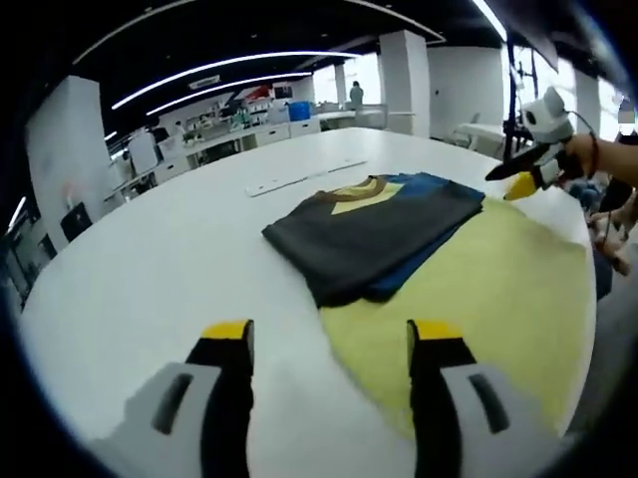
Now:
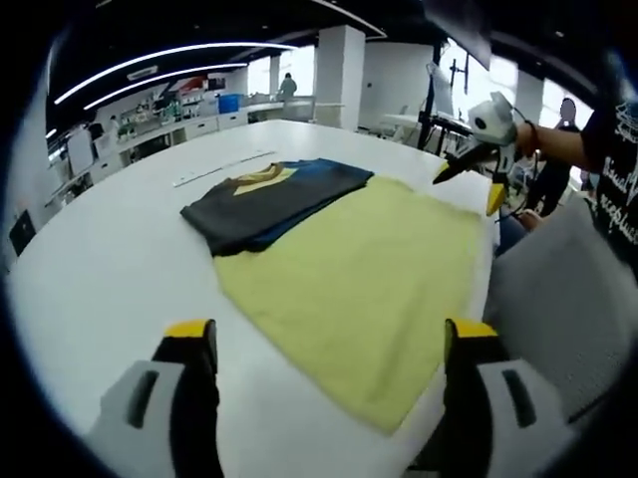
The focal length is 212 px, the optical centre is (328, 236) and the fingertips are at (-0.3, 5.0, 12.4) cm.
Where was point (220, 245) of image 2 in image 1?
[328, 291]
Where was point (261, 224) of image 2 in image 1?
[379, 261]
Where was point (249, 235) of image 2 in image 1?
[366, 277]
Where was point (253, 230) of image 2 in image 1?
[371, 270]
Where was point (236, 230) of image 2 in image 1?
[347, 267]
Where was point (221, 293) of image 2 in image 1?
[332, 357]
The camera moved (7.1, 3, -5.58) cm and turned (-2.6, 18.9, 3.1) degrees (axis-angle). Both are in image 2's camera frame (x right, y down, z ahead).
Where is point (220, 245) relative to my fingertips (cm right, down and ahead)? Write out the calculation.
Match in image 1: (328, 291)
Lens distortion: small
Without the rotation = (328, 291) rotated by (2.6, -18.9, -3.1) degrees = (259, 285)
Shift in y = 285 − 245 = 40 px
Pixels from centre = 285 − 236 = 49 px
Depth = (focal length × move down − pixels from centre × move ahead) / shift = (212 × 3 − 49 × (-5.58)) / 40 = (636 − (-273.42)) / 40 = 909.42 / 40 = 22.7 cm
Right of the camera ≈ -12.8 cm
Down from the camera ≈ 1.1 cm
Offset = (right, down, depth) − fingertips = (-12.8, 1.1, 22.7) − (-0.3, 5.0, 12.4) = (-12.5, -3.9, 10.3) cm
Between the fingers? no
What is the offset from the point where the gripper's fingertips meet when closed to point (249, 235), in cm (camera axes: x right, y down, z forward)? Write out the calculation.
Match in image 1: (366, 277)
Lens distortion: too large to triangulate
Estimated depth ≈ 24.6 cm
Right of the camera ≈ -9.7 cm
Down from the camera ≈ -0.1 cm
Offset = (right, down, depth) − fingertips = (-9.7, -0.1, 24.6) − (-0.3, 5.0, 12.4) = (-9.4, -5.1, 12.2) cm
Between the fingers? no
